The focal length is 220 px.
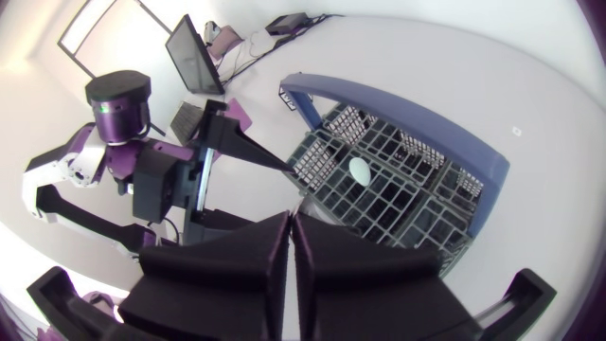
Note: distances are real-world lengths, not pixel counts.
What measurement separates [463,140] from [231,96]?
82.7 centimetres

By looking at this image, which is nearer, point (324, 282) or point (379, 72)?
point (324, 282)

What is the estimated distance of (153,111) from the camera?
89.48 inches

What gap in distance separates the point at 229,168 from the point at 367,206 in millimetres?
432

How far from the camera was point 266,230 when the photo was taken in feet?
0.228

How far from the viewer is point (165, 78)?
2188 mm

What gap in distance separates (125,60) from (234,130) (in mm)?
2746

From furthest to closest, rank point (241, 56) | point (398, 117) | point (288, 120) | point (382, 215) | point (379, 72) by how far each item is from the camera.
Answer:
1. point (241, 56)
2. point (288, 120)
3. point (379, 72)
4. point (382, 215)
5. point (398, 117)

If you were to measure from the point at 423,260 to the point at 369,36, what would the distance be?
663 millimetres

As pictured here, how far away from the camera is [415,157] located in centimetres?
18.7

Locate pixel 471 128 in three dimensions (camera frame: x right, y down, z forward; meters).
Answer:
(0.290, -0.051, 0.263)

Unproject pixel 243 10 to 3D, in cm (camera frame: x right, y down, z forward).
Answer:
(-35.7, -105.2, 123.1)

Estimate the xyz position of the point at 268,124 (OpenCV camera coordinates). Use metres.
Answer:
(-0.067, -0.091, 0.555)

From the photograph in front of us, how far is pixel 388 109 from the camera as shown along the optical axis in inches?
4.37

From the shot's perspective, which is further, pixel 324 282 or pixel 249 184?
pixel 249 184

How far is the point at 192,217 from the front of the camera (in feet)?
0.652

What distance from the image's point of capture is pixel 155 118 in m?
2.327

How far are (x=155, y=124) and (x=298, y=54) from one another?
2451 mm

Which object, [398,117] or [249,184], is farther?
[249,184]

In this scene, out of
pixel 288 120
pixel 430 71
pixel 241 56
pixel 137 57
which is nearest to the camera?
pixel 430 71

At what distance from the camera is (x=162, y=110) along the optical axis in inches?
92.17

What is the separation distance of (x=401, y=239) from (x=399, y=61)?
0.430 meters

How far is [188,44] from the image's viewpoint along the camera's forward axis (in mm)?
732
